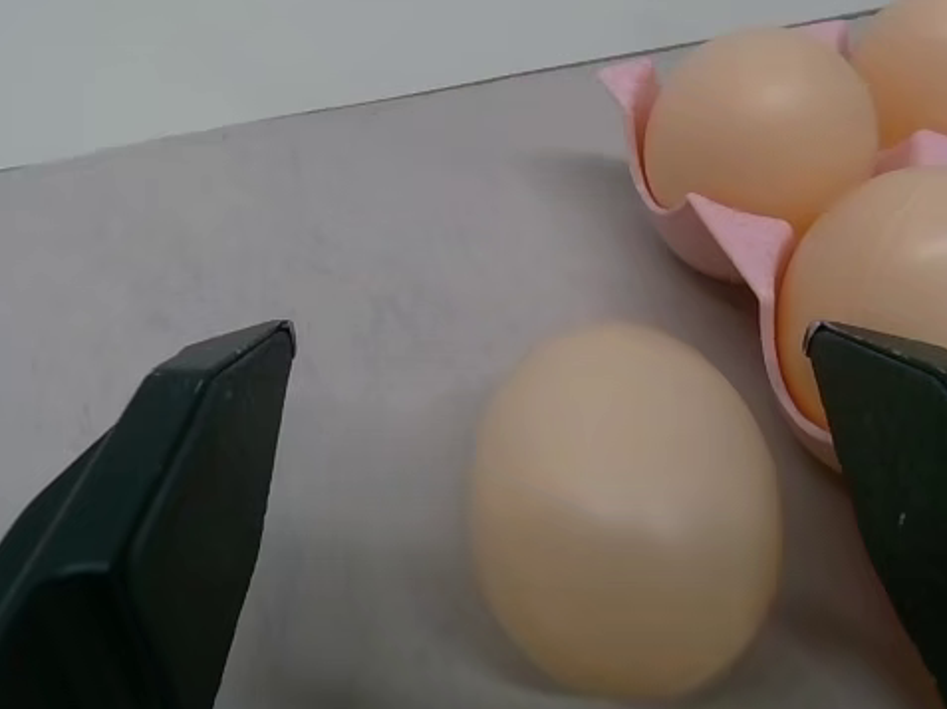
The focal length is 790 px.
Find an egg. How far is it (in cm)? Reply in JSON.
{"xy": [628, 503], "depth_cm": 9.0}
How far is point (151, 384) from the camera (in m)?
0.074
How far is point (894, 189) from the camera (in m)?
0.106
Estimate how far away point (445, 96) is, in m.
0.182
